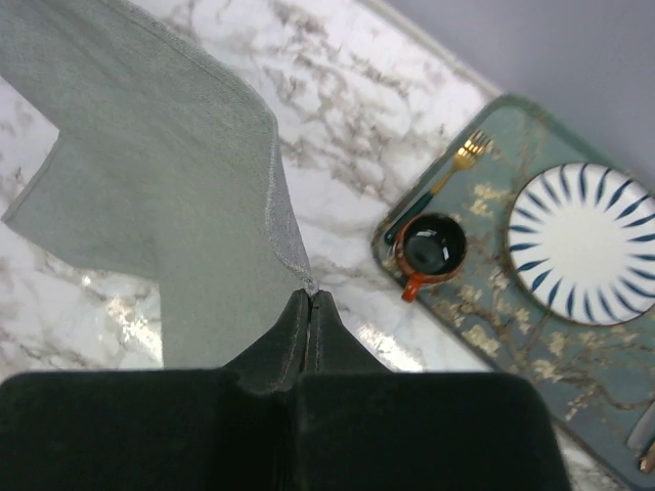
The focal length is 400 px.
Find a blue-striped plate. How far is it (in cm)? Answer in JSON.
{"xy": [580, 230], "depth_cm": 49.1}
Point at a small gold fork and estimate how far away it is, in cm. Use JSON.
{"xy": [478, 140], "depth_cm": 52.5}
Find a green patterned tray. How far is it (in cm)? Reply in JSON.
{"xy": [592, 373], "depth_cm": 46.9}
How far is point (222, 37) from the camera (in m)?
0.563
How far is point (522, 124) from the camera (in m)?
0.530
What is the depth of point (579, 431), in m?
0.458
